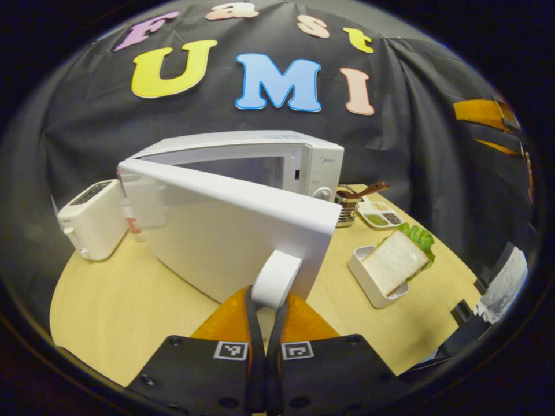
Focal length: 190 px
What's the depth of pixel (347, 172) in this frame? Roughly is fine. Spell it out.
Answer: Eighty-five centimetres.
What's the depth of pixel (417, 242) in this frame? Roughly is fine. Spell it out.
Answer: Twenty-nine centimetres.
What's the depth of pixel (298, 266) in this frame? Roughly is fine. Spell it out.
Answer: Twelve centimetres.
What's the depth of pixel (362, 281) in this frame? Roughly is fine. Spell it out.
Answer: Thirty-four centimetres.
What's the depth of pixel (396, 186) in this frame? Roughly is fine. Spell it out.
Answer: Ninety-two centimetres.
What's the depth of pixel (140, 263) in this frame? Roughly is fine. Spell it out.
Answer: Thirty-five centimetres.
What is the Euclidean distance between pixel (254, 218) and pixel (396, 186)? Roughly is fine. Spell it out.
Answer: One hundred eight centimetres.
